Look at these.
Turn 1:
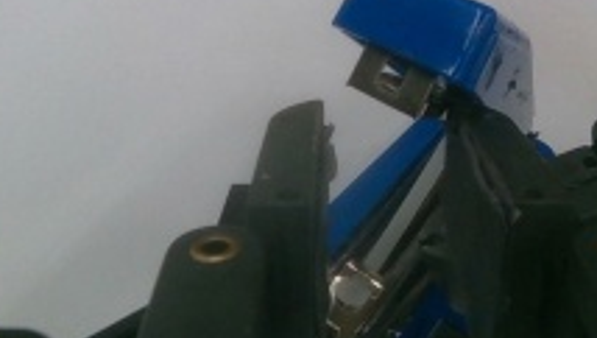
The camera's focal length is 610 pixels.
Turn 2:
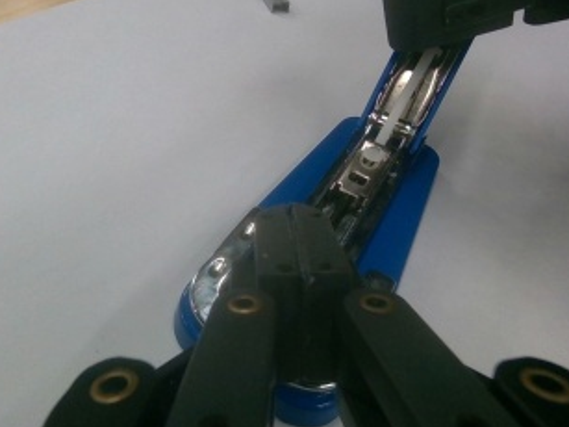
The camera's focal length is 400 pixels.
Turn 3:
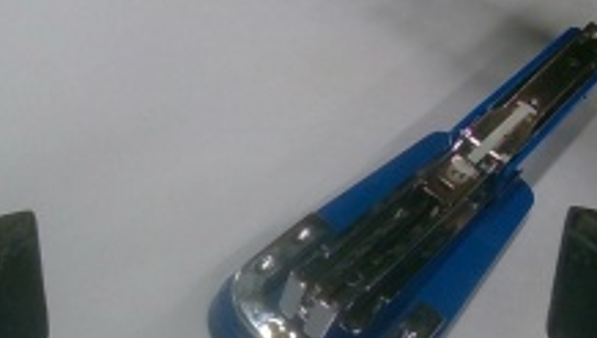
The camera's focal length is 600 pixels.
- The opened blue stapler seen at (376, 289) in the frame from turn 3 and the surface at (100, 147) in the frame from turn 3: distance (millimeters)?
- 116 millimetres
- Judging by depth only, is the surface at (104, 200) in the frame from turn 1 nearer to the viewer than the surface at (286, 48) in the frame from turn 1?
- Yep
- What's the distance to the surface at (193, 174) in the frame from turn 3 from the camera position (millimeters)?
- 218 millimetres
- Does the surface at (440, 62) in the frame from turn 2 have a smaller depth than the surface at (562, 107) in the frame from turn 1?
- Yep
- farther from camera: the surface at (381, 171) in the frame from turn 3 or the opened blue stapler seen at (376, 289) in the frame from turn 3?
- The surface at (381, 171) in the frame from turn 3
